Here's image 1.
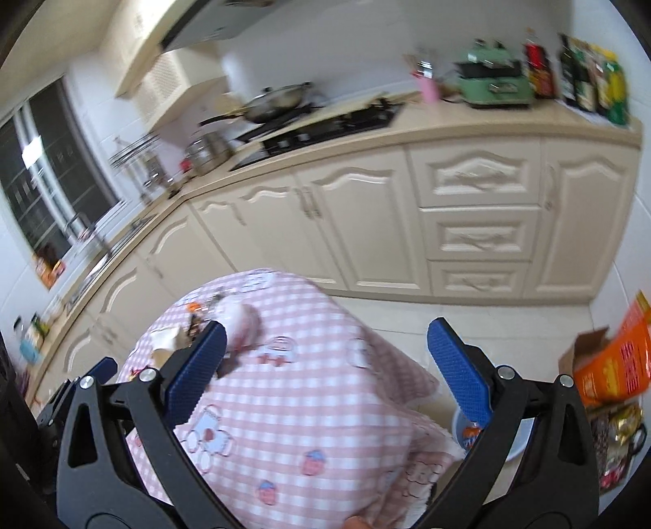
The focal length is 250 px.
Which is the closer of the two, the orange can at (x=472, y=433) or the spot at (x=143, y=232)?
The orange can at (x=472, y=433) is closest.
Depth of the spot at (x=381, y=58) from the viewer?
Maybe 88.6 centimetres.
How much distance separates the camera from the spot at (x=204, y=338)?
The depth is 9.2 centimetres.
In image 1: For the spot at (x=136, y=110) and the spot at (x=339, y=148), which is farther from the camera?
the spot at (x=136, y=110)
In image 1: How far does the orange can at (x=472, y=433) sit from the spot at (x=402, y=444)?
Just about 64.6 centimetres.
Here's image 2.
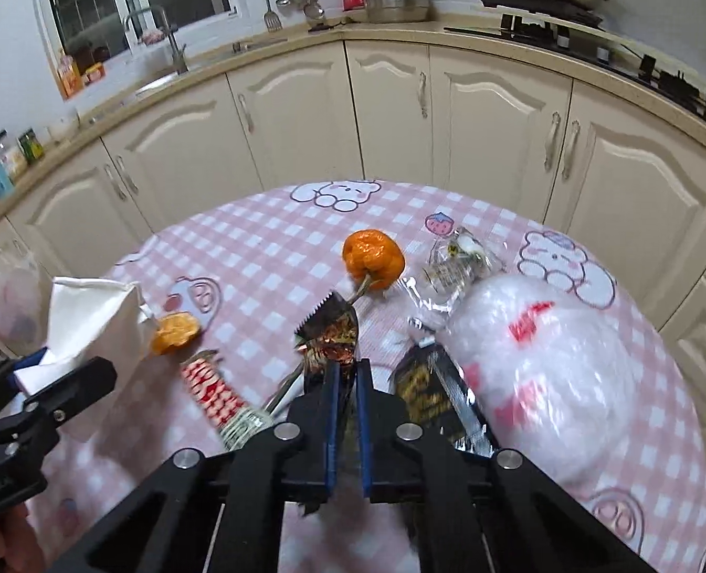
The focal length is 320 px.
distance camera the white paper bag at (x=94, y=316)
Approximately 12.8 centimetres.
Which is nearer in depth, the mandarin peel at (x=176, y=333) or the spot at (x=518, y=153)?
The mandarin peel at (x=176, y=333) sits closer.
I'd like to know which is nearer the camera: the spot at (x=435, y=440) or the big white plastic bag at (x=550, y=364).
Looks like the spot at (x=435, y=440).
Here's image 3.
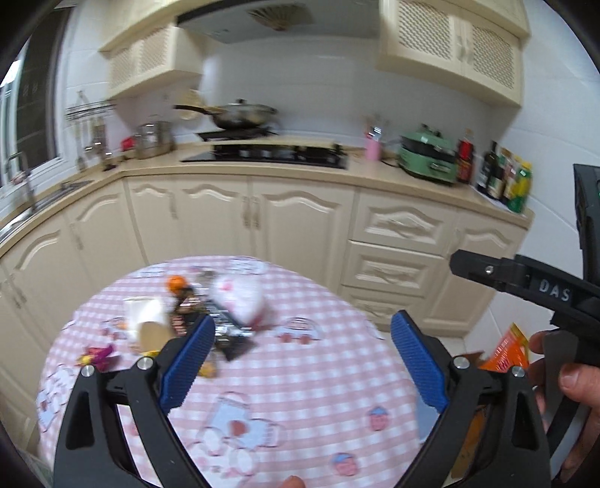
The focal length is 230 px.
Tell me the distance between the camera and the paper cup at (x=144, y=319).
Estimated at 23.0 centimetres.
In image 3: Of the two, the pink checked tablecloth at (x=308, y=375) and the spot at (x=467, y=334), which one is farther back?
The spot at (x=467, y=334) is farther.
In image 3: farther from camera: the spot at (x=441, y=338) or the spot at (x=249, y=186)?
The spot at (x=441, y=338) lies farther out.
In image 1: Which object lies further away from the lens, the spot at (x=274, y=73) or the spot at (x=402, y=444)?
The more distant is the spot at (x=274, y=73).
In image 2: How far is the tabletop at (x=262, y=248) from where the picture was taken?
It's about 24.7 centimetres away.
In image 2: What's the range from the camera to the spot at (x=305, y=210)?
Around 27.1 centimetres.
